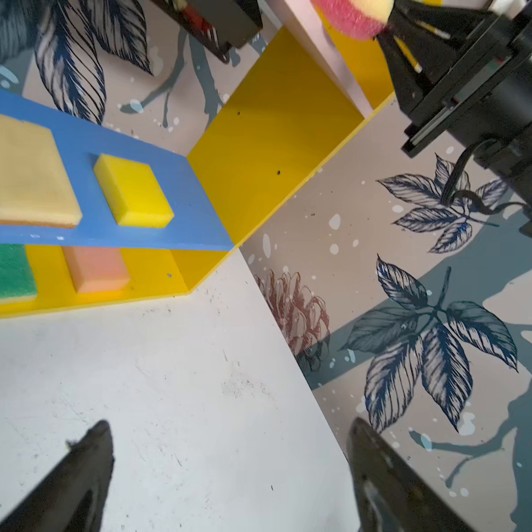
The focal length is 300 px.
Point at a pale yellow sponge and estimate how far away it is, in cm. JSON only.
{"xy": [137, 201], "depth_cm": 35.2}
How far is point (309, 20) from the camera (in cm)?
22.6
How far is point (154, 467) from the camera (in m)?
0.36
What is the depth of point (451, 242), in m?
0.57
